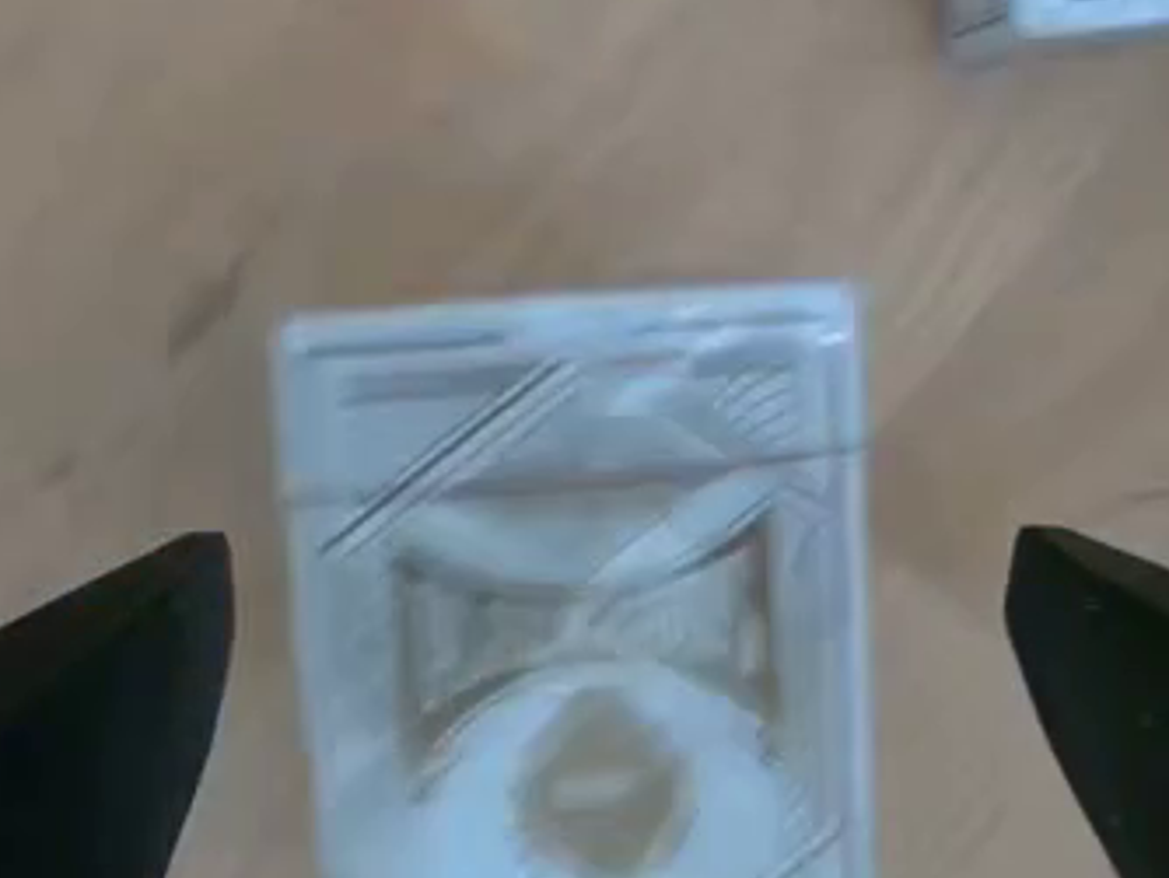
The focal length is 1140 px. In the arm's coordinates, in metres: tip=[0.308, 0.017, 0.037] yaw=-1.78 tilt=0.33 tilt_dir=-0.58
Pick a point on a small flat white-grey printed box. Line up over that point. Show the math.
Small flat white-grey printed box: pixel (575, 634)
Going straight down, the gripper lands at: (579, 533)
Gap right in the picture ≈ 0.000 m
Gap up in the picture ≈ -0.012 m
Picture right, in the arm's axes = (cos(yaw), sin(yaw)) = (cos(-1.78), sin(-1.78)) = (-0.208, -0.978)
Picture up, in the arm's axes = (-sin(yaw), cos(yaw)) = (0.978, -0.208)
Move = gap right × picture right + gap up × picture up = 0.000 × (-0.208, -0.978) + (-0.012) × (0.978, -0.208) = (-0.012, 0.002) m
Target = tip + move = (0.308, 0.017) + (-0.012, 0.002) = (0.296, 0.019) m
Distance to move = √((-0.012)² + 0.002²) = 0.012 m
Lined up to begin with (within 0.02 m)? 0.012 < 0.02, so yes
